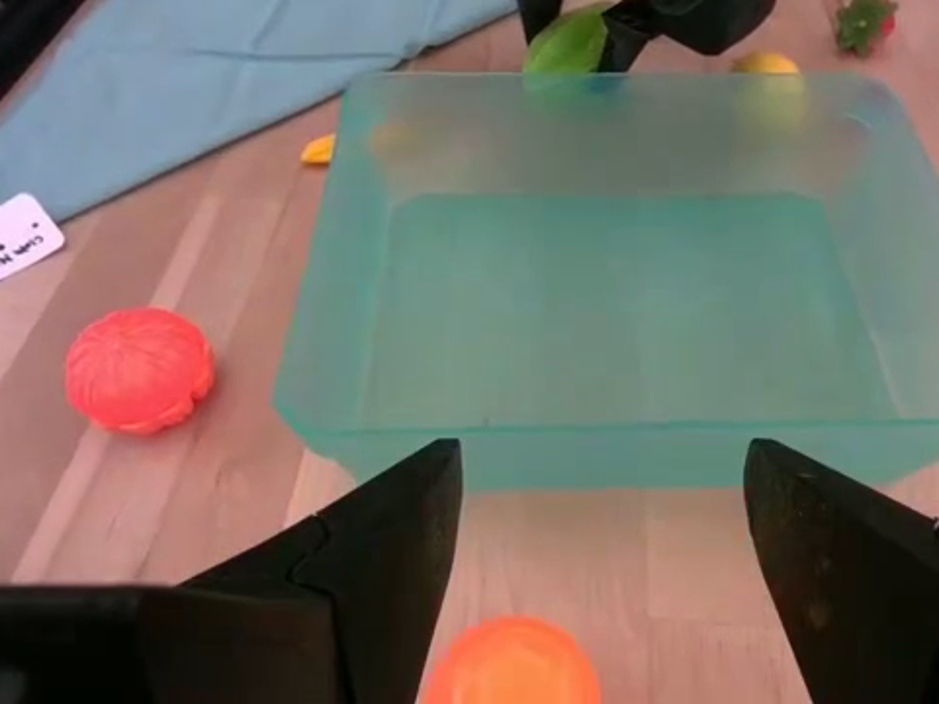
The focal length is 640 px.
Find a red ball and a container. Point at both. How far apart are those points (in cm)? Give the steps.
Red ball: at (141, 352), depth: about 24.3 cm
Container: at (646, 272), depth: about 31.4 cm
Gap in the image plane: about 20.9 cm
Depth gap = 31.4 - 24.3 = 7.1 cm
Total distance = sqrt(gap in the image plane^2 + depth gap^2) = sqrt(20.9^2 + 7.1^2) = 22.1 cm
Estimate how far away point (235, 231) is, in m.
0.324
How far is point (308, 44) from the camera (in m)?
0.409
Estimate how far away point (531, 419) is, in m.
0.266
